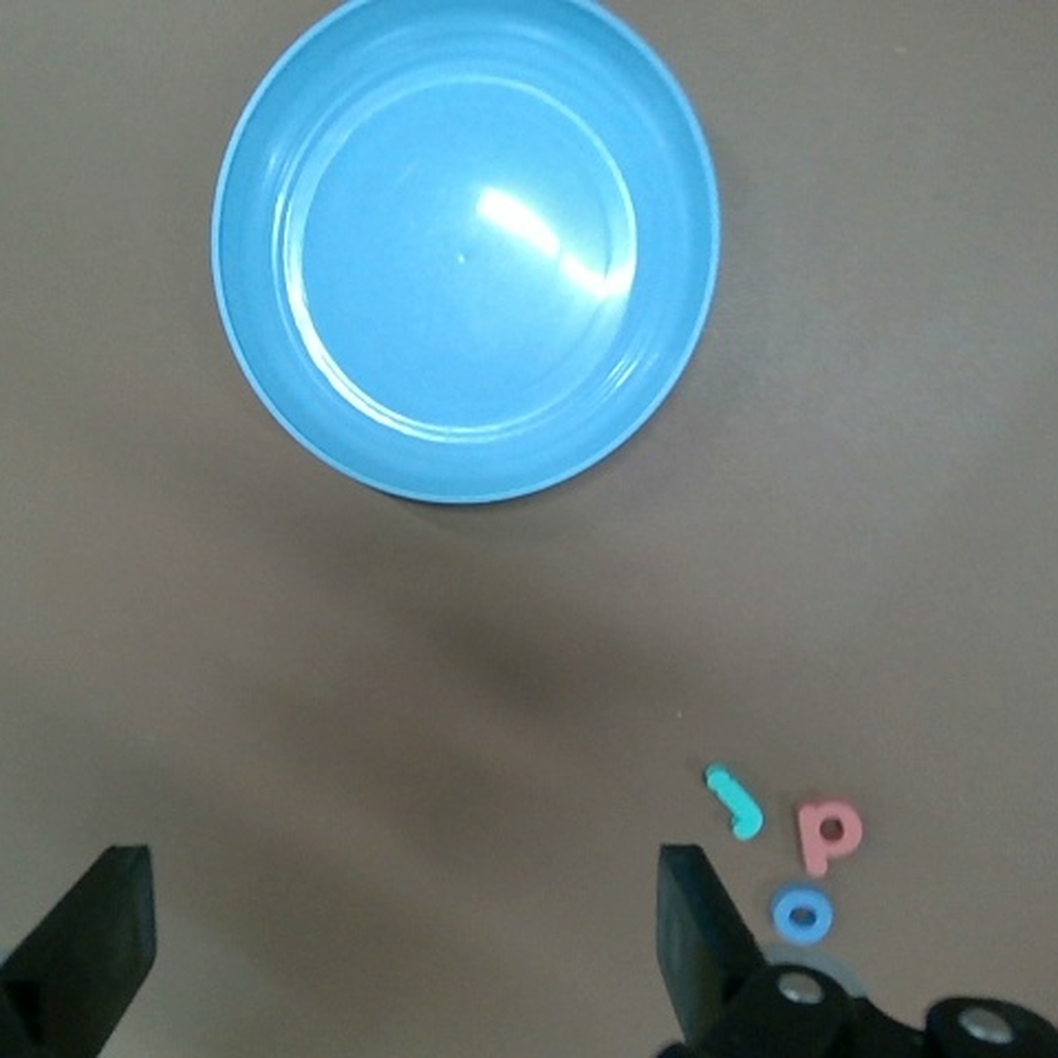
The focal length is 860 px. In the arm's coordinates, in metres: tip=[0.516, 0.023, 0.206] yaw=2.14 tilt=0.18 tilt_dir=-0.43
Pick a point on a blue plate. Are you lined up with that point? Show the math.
Blue plate: pixel (466, 203)
Going straight down, the gripper lands at: (512, 589)
Offset right in the image ≈ -0.017 m
Offset up in the image ≈ 0.161 m
Image right, in the arm's axes = (cos(yaw), sin(yaw)) = (cos(2.14), sin(2.14)) = (-0.539, 0.842)
Image up, in the arm's axes = (-sin(yaw), cos(yaw)) = (-0.842, -0.539)
Move = offset right · image right + offset up · image up = -0.017 · (-0.539, 0.842) + 0.161 · (-0.842, -0.539) = (-0.126, -0.101) m
New position = tip + move = (0.516, 0.023) + (-0.126, -0.101) = (0.390, -0.078) m
Length of the move = √((-0.126)² + (-0.101)²) = 0.161 m
Lined up (within 0.02 m)? 0.161 ≥ 0.02, so no
